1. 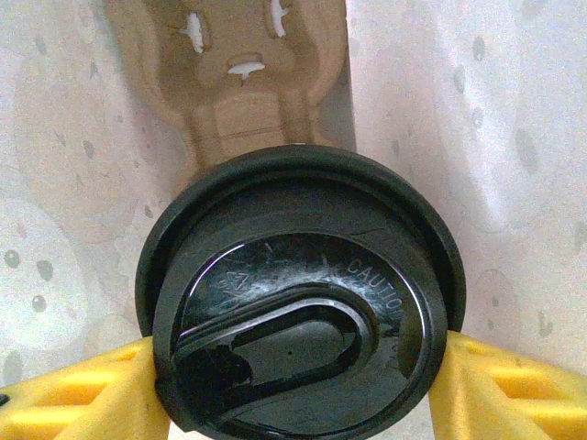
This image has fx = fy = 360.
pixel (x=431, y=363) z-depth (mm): 83
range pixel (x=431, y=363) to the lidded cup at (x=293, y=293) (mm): 37
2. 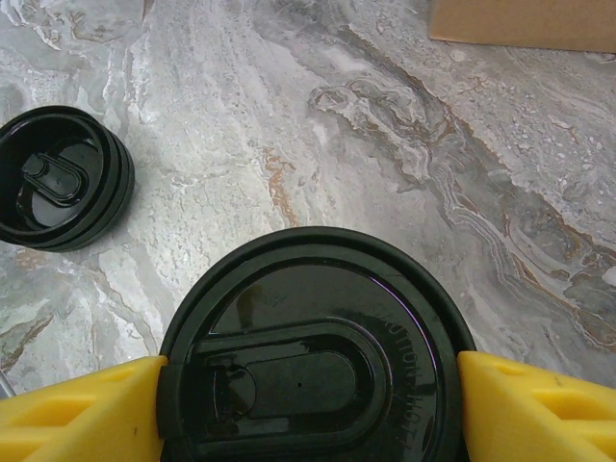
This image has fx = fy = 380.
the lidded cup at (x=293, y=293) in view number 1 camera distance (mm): 79
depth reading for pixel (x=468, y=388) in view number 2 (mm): 86
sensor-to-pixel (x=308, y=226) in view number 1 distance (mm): 76
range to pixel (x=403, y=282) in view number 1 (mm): 78
